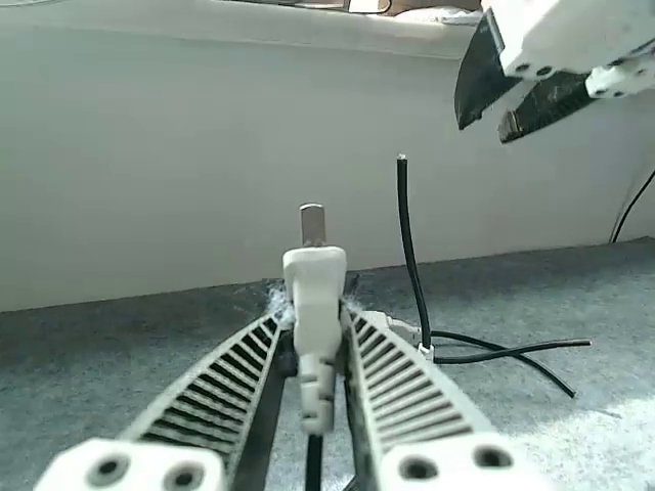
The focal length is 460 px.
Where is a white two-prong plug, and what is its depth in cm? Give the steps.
Position in the image: (314, 292)
Edge pixels: (314, 205), (314, 434)
Size in the image = 434 − 205 = 229 px
Physical size ≈ 6.1 cm
Depth = focal length × physical size ÷ size in the image = 460 × 6.1 ÷ 229 = 12.3 cm
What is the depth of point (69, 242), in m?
0.408
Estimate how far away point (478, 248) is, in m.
0.586
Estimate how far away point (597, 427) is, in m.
0.305
